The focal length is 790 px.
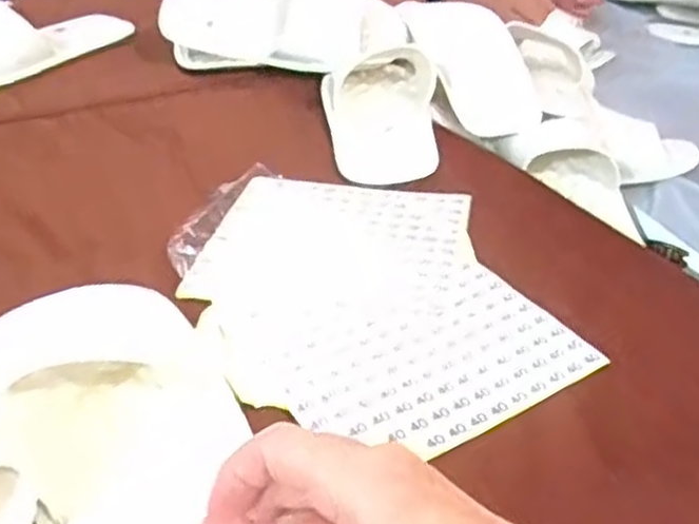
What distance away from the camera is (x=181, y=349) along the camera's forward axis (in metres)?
0.439

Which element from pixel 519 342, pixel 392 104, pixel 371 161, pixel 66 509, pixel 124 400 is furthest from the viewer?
pixel 392 104

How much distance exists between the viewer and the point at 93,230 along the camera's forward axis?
557 millimetres

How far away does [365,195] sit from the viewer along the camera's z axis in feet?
1.964

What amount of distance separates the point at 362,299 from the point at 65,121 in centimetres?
36.8

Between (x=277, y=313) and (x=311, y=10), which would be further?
(x=311, y=10)

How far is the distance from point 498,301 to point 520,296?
1.4 cm

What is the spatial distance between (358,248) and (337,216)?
0.044m

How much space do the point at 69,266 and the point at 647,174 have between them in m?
0.592

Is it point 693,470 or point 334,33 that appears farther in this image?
point 334,33

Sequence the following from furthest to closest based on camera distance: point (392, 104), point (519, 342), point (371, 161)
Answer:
point (392, 104) → point (371, 161) → point (519, 342)

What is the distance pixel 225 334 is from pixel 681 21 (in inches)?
49.62

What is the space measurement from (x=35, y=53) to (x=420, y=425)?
0.580m

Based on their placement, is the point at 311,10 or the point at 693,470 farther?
the point at 311,10

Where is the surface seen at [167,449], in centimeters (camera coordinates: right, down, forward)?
(-8.6, 8.9, 38.5)

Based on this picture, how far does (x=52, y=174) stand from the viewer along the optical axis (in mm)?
624

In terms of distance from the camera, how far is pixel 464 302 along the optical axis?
48.7cm

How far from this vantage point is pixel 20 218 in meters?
0.569

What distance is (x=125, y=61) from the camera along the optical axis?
0.820m

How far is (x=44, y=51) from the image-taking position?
0.783 meters

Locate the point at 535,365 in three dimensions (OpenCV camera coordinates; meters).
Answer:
(0.104, 0.058, 0.435)

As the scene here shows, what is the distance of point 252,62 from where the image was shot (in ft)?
2.565

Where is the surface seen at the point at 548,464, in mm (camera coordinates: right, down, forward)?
(100, 102, 388)
